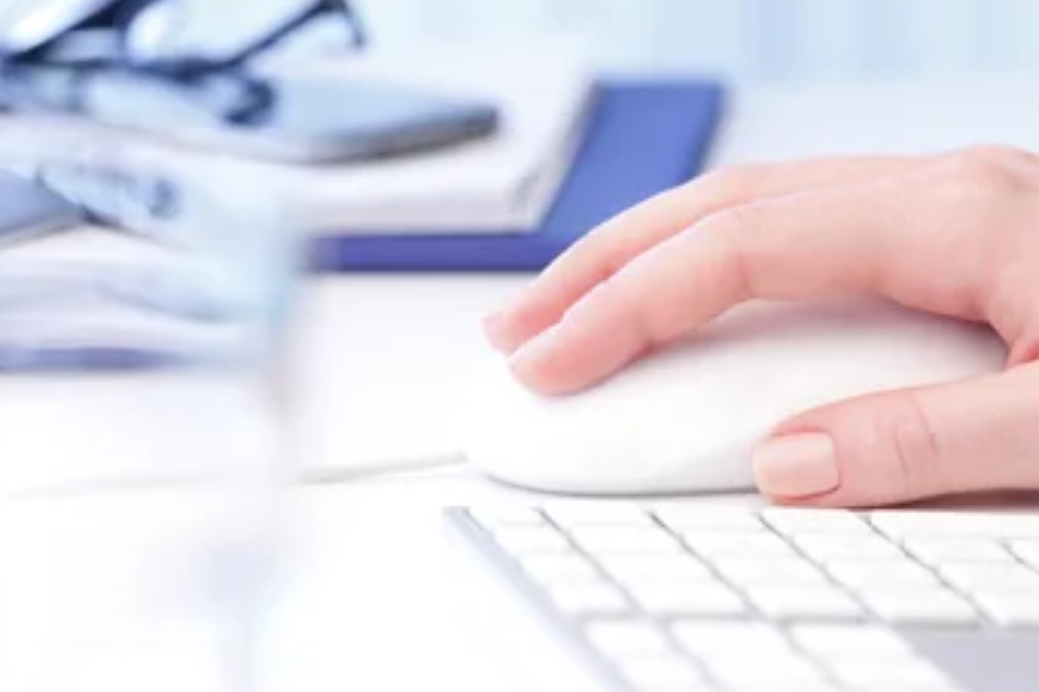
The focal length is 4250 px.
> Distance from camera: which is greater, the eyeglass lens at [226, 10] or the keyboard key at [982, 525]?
The eyeglass lens.
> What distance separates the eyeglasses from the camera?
Roughly 1235 mm.
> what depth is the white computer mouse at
Roughly 845 mm.
